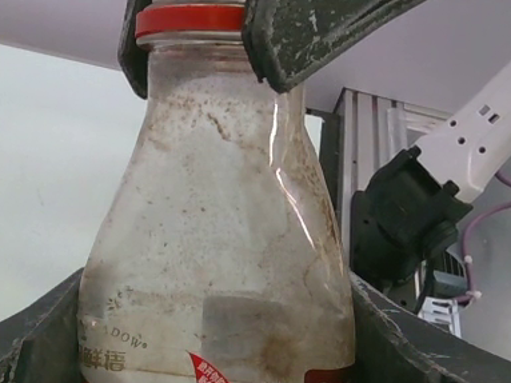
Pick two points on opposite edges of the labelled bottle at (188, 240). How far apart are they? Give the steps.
True span ≈ 5.4 cm
Opposite edges: (96, 240), (338, 240)
Apparent span = 338 - 96 = 242 px
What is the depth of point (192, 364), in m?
0.102
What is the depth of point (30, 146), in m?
0.618
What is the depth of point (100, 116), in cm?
67.0
